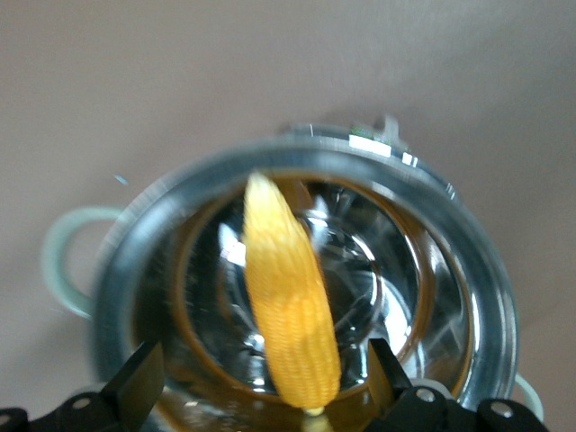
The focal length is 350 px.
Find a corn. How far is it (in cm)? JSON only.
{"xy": [288, 298], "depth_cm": 19.6}
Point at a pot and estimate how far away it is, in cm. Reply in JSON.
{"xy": [472, 271], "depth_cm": 18.9}
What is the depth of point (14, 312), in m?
0.350
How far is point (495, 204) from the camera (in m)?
0.300
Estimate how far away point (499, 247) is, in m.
0.307
